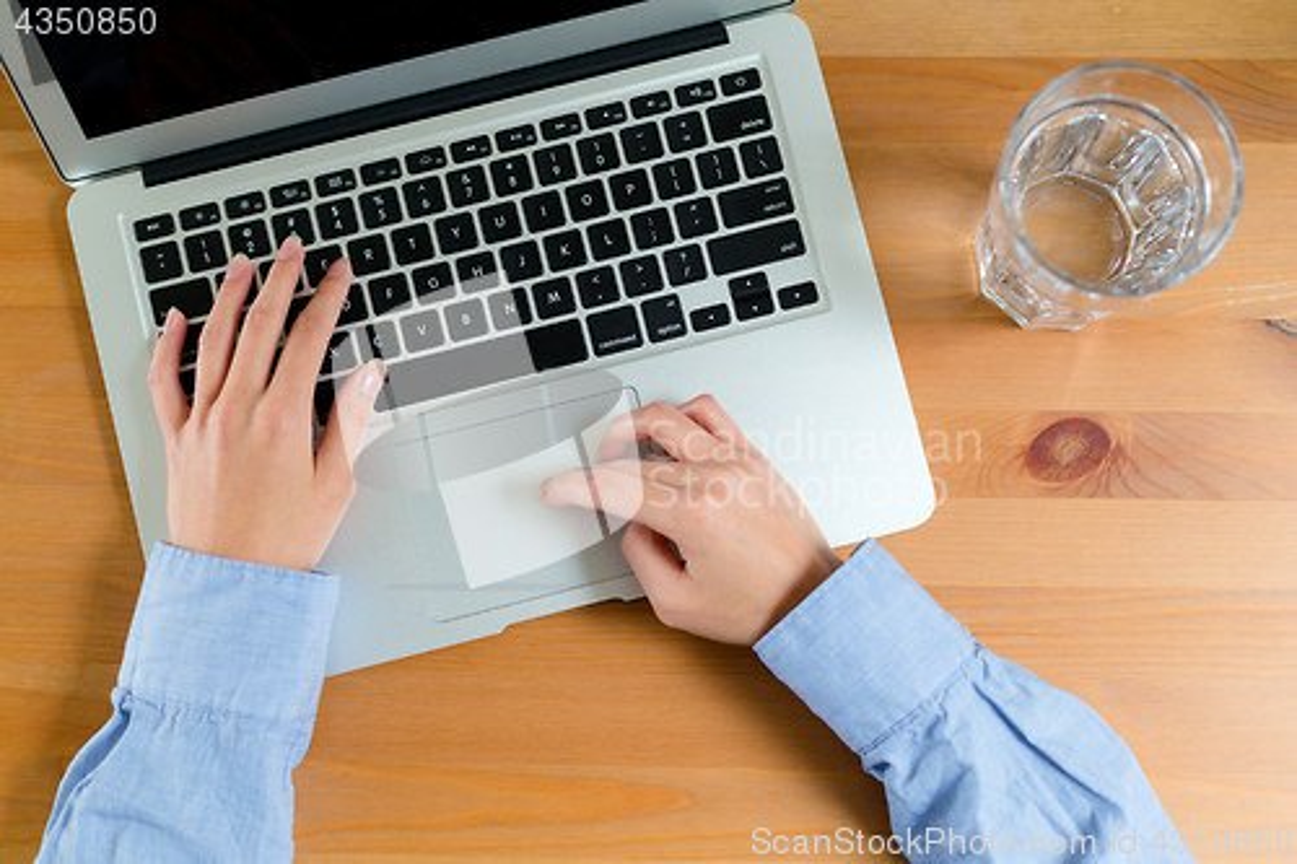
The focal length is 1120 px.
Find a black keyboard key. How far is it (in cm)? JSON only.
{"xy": [483, 364], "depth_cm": 45.4}
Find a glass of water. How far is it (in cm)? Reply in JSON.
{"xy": [1106, 195], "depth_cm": 46.8}
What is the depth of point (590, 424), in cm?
45.5
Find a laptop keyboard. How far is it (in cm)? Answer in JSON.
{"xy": [517, 242], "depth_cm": 45.7}
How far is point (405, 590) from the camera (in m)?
0.454
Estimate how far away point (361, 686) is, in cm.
46.7
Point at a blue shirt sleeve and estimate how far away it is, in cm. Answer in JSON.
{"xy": [963, 730], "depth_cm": 43.5}
